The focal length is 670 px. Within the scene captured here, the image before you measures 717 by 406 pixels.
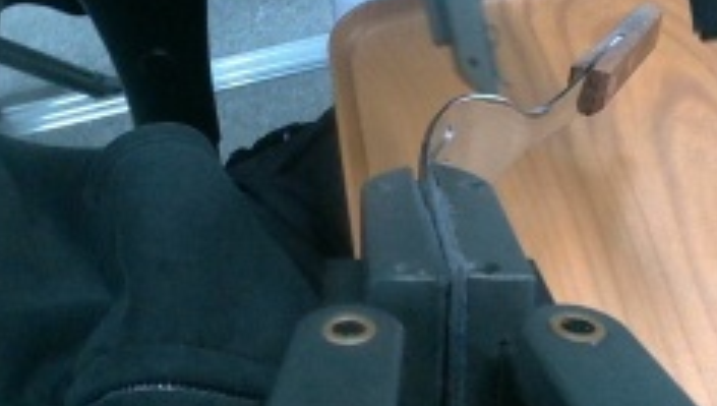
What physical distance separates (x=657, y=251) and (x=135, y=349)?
180 millimetres

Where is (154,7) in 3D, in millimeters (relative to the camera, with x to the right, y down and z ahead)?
(-134, -129, 433)

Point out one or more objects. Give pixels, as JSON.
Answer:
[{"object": "spoon", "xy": [572, 87]}]

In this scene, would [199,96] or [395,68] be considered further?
[199,96]

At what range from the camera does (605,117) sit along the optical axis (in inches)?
10.99

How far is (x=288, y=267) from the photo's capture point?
291mm

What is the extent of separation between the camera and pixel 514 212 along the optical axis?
25.9cm

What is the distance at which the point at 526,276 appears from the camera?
0.082 meters

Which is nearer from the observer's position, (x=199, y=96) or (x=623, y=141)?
(x=623, y=141)

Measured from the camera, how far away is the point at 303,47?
1.638 meters

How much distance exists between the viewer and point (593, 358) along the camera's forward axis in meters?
0.067

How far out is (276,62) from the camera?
1623 mm

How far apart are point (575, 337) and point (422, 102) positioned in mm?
243

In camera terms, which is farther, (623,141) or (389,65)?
(389,65)

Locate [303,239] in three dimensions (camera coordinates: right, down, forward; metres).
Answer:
(-0.028, 0.019, 0.341)

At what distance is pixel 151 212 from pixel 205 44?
0.813 ft

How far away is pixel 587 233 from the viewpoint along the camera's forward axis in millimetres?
247

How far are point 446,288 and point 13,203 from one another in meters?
0.243
